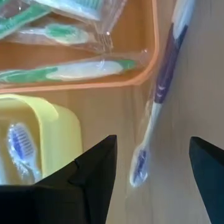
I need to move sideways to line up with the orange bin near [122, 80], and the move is 0.8 inches left.
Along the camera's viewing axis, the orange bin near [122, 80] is 6.4 inches out.
